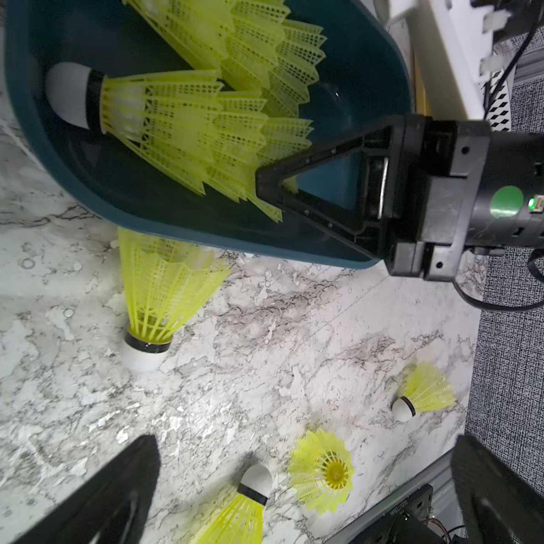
(1) To grasp the neon yellow shuttlecock located at [319, 467], what opening width is needed? A rough figure will do. Tell me briefly.
Solution: Something like 7cm.
(2) What is the distance between the glossy rounded teal storage box located at [93, 32] and the stray shuttlecock located at [238, 524], measured point to point? A rough figure will do. Tell me briefly.
Solution: Estimated: 31cm.
(3) Is the glossy rounded teal storage box located at [93, 32] or the stray shuttlecock located at [238, 524] the nearer one? Tell me briefly.
Solution: the glossy rounded teal storage box
